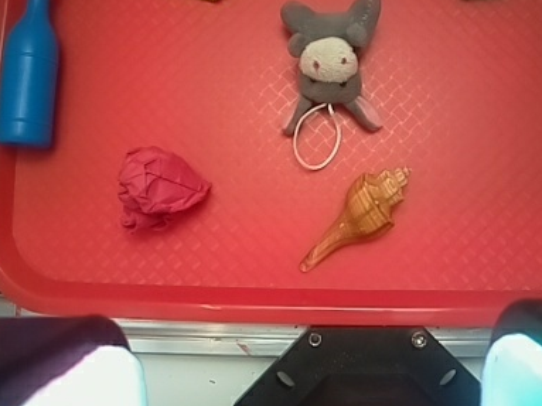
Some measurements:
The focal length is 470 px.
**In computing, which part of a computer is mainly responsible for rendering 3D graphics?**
The graphics card (GPU)

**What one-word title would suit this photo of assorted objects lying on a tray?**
Assortment

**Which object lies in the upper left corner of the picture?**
A blue bottle

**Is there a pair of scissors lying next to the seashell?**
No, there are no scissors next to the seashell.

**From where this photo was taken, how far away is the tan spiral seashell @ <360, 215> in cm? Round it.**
~26 centimetres

